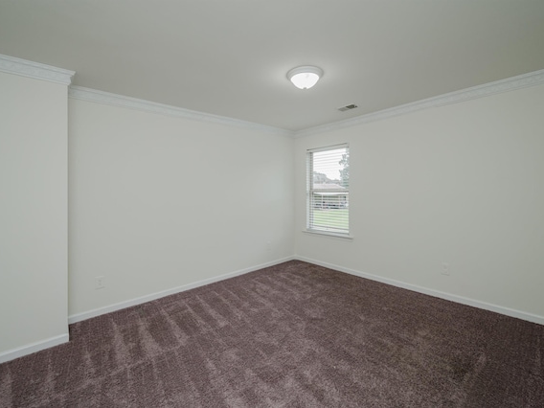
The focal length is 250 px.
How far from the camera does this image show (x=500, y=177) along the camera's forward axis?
266cm

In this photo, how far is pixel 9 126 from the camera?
2.16 m

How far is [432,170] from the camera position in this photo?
3.16 m

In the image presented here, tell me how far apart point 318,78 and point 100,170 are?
2.60m

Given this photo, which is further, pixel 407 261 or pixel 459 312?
pixel 407 261

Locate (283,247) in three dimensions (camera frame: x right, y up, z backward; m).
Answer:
(0.22, -0.84, -4.82)

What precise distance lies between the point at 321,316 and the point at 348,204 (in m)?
1.98

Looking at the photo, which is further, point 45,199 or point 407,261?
point 407,261

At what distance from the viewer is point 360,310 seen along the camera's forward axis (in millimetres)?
2834

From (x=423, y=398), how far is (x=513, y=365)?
3.04ft

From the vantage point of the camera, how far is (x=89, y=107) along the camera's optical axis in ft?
9.22

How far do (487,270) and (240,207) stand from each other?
3345 mm

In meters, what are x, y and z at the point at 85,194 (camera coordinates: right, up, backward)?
(-2.05, 0.10, -2.81)

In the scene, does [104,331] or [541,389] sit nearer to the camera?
[541,389]

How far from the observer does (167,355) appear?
2.12 m

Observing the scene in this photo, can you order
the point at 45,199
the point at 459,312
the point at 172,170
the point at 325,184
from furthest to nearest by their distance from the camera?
1. the point at 325,184
2. the point at 172,170
3. the point at 459,312
4. the point at 45,199

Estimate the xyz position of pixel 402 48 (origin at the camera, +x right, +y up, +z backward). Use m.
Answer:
(1.07, 1.27, -2.00)

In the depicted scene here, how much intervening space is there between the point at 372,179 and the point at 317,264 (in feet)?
6.02

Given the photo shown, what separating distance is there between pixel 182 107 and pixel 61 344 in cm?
288

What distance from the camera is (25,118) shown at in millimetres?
2222

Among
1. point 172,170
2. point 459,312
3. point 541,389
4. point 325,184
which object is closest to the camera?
point 541,389

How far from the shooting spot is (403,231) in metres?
3.45

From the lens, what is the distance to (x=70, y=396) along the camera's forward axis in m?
1.71
